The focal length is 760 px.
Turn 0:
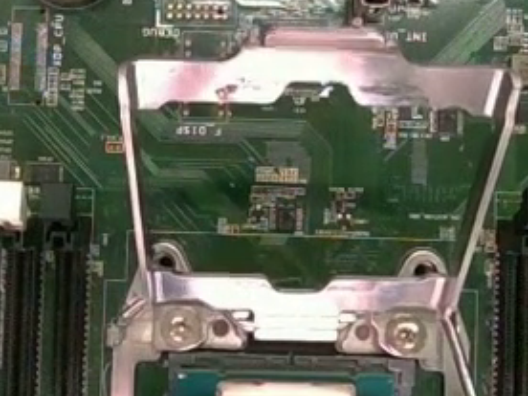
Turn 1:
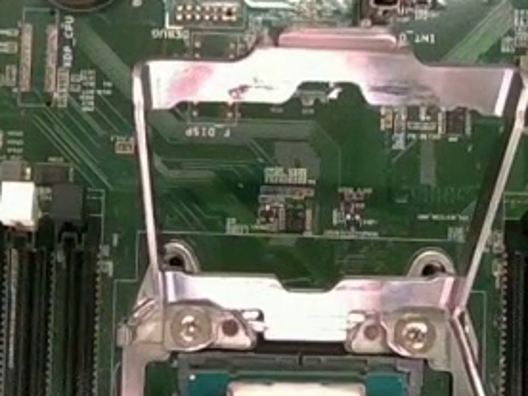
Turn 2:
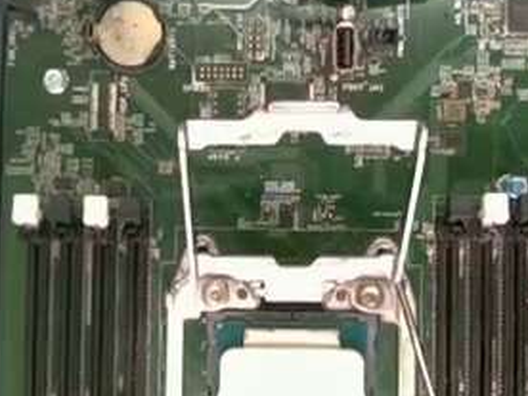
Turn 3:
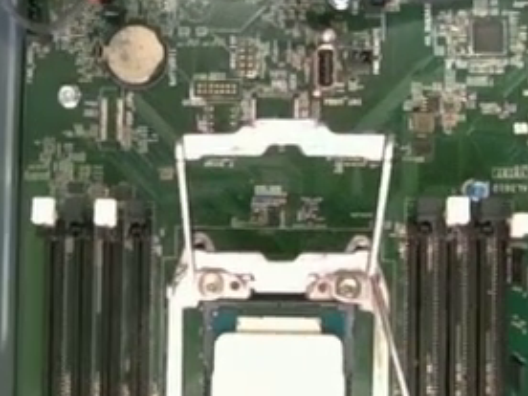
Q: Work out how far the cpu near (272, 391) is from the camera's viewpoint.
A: 25.5 cm.
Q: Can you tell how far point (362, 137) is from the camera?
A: 26.0 cm.
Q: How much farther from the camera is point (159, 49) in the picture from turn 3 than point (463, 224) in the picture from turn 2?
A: 3.5 cm.
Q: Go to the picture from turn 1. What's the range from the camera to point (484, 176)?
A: 16.5 cm.
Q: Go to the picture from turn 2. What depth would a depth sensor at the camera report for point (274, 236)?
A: 23.4 cm.
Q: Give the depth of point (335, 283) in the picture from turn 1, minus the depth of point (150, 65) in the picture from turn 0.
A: 5.1 cm.
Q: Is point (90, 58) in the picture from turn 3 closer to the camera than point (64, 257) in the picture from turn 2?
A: Nope.
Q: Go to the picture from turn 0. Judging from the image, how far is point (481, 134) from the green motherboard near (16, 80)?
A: 10.2 cm.
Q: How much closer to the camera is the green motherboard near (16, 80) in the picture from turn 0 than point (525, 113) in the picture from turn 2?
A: 7.3 cm.
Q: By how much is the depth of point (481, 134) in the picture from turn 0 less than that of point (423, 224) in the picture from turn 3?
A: 8.5 cm.
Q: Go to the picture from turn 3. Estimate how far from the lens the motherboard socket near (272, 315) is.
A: 25.8 cm.
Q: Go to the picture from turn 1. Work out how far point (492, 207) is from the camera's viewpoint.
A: 16.2 cm.
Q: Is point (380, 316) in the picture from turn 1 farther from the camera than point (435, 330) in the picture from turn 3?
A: Nope.
